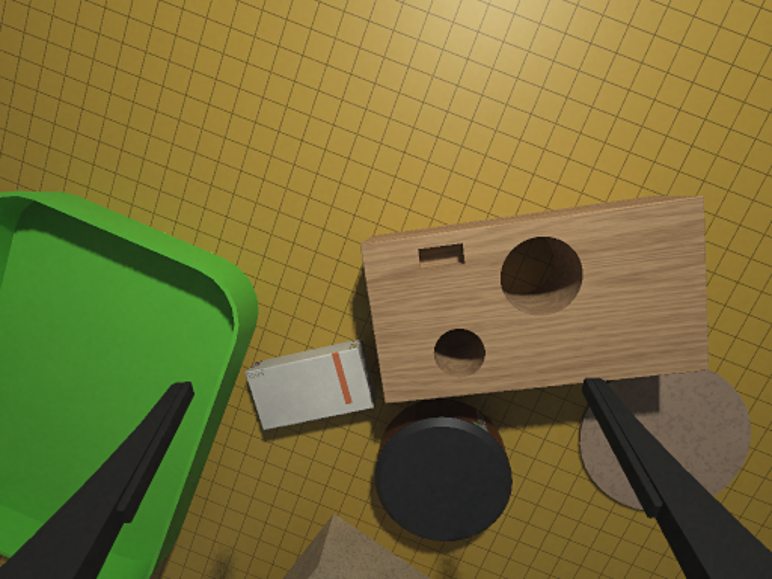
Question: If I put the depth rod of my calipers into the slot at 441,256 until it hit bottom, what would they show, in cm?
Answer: Approximately 1.1 cm

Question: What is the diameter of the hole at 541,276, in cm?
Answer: Approximately 4.1 cm

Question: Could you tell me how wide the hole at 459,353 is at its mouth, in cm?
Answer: Approximately 2.7 cm

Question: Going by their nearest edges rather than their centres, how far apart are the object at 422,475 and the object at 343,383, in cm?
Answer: Approximately 1.8 cm

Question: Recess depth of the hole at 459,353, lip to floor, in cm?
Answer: Approximately 4.8 cm

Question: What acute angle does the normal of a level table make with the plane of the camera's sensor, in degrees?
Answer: Approximately 78°

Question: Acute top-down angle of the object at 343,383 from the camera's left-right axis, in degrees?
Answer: Approximately 14°

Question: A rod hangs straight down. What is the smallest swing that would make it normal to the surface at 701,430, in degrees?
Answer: Approximately 0°

